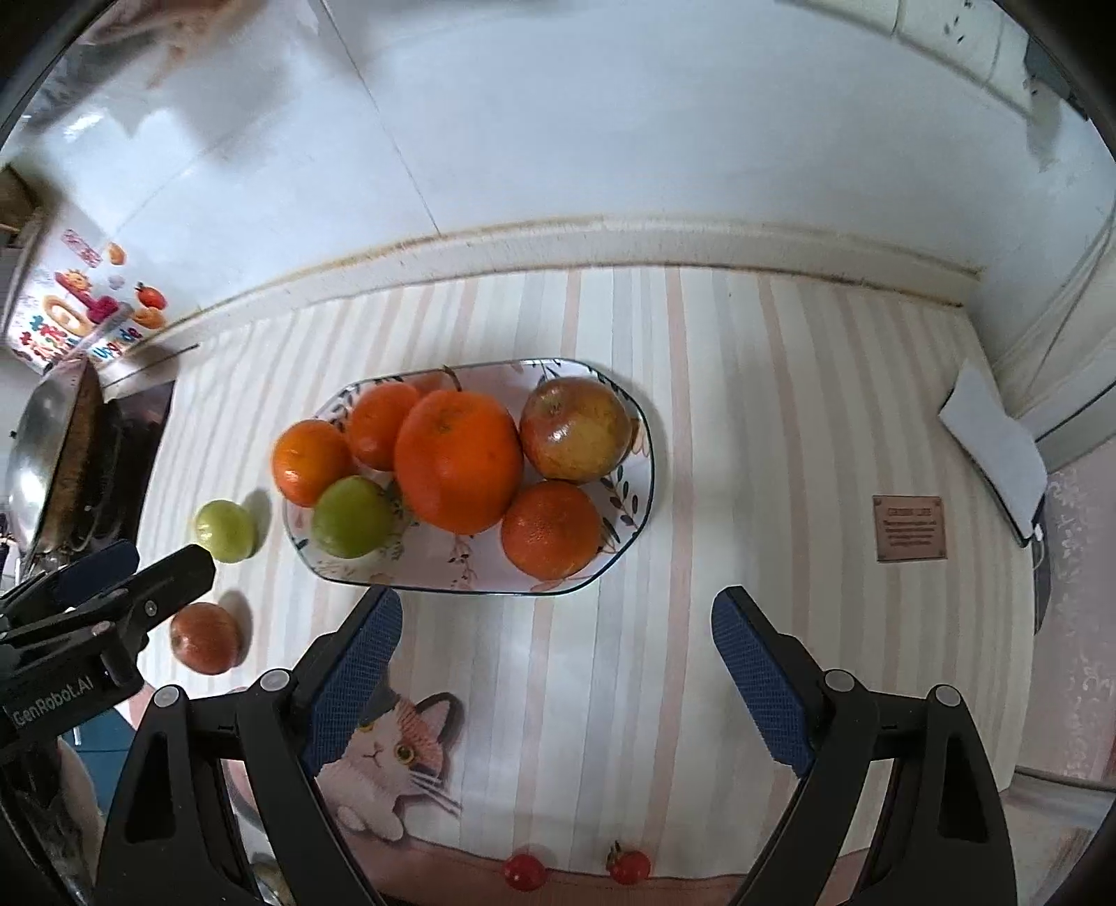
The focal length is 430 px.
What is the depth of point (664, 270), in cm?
34.1
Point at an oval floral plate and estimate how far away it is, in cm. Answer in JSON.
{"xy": [420, 558], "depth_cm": 27.9}
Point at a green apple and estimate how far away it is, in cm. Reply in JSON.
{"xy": [354, 517], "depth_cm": 25.1}
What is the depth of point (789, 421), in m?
0.281
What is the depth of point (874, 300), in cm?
30.1
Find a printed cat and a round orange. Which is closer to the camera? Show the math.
Printed cat: pixel (393, 756), depth ≈ 24.7 cm
Round orange: pixel (552, 527), depth ≈ 22.3 cm
Depths: 22.3 < 24.7
Closer to the camera: round orange
